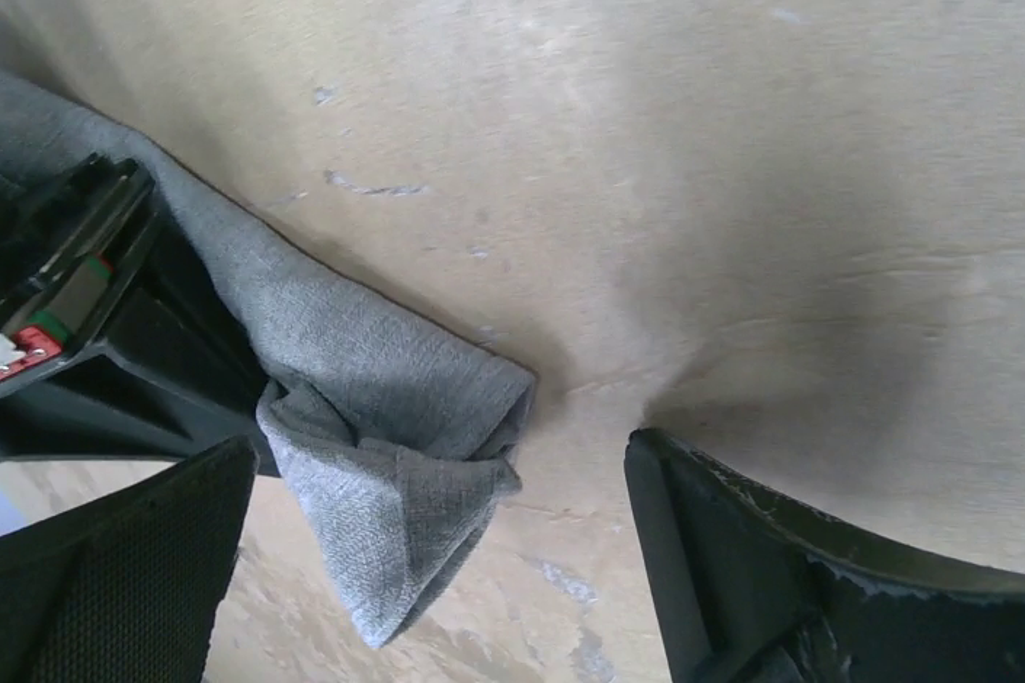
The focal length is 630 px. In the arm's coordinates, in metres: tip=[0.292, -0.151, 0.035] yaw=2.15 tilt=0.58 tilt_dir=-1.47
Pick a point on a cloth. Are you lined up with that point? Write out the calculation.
Cloth: pixel (394, 407)
Where the gripper would land: (450, 445)
Offset right in the picture ≈ -0.022 m
Offset up in the picture ≈ -0.002 m
Picture right, in the arm's axes = (cos(yaw), sin(yaw)) = (cos(2.15), sin(2.15)) = (-0.547, 0.837)
Picture up, in the arm's axes = (-sin(yaw), cos(yaw)) = (-0.837, -0.547)
Move = offset right × picture right + offset up × picture up = -0.022 × (-0.547, 0.837) + (-0.002) × (-0.837, -0.547) = (0.014, -0.017) m
Target = tip + move = (0.292, -0.151) + (0.014, -0.017) = (0.306, -0.168) m
Length of the move = √(0.014² + (-0.017)²) = 0.022 m
Lined up (within 0.02 m)? 0.022 ≥ 0.02, so no
